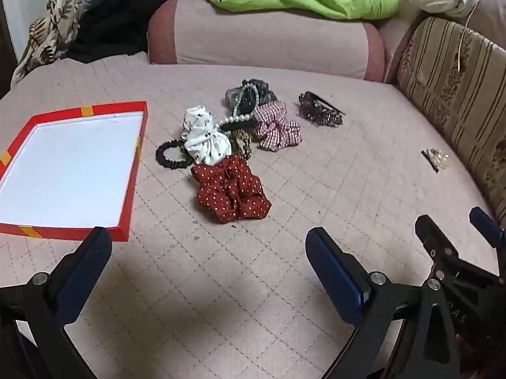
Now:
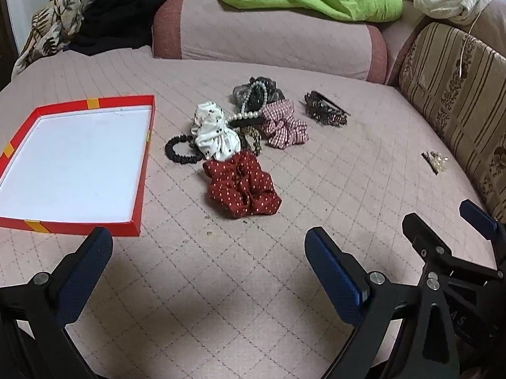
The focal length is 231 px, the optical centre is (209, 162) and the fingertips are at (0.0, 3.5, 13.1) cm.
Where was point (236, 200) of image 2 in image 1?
[223, 205]
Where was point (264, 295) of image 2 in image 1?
[252, 301]
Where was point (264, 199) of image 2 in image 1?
[252, 203]
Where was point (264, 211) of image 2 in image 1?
[253, 215]
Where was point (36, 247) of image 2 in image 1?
[30, 252]
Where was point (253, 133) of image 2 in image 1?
[243, 135]
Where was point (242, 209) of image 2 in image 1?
[229, 213]
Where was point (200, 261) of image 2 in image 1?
[187, 266]
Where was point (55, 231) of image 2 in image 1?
[48, 236]
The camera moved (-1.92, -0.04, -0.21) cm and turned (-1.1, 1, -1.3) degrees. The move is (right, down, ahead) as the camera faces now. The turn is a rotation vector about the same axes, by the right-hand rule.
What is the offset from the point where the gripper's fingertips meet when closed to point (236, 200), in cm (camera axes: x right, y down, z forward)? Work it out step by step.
In image 1: (223, 205)
Lens distortion: small
With the camera's turn undone = (223, 205) rotated by (1.1, -1, 1.3) degrees = (218, 201)
Parallax in x = 218 - 236 = -18 px
Pixels from centre = 218 - 209 = 9 px
Depth = (focal length · move right - pixels from centre · move ahead) / parallax = (231 · (-1.92) - 9 · (-0.21)) / (-18) = (-443.52 - (-1.89)) / (-18) = -441.63 / (-18) = 24.5 cm
Right of the camera = (x - centre x) · depth / focal length = (236 - 209) · 24.5 / 231 = 2.9 cm
Down from the camera = (y - centre y) · depth / focal length = (200 - 162) · 24.5 / 231 = 4.0 cm
Offset = (right, down, depth) - fingertips = (2.9, 4.0, 24.5) - (0.0, 3.5, 13.1) = (2.9, 0.5, 11.4) cm
Between the fingers? no
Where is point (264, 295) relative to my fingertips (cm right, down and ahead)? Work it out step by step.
In image 1: (252, 301)
Lens distortion: too large to triangulate
Depth by eye ≈ 19.4 cm
Right of the camera ≈ 5.4 cm
Down from the camera ≈ 12.9 cm
Offset = (right, down, depth) - fingertips = (5.4, 12.9, 19.4) - (0.0, 3.5, 13.1) = (5.4, 9.4, 6.3) cm
Between the fingers? no
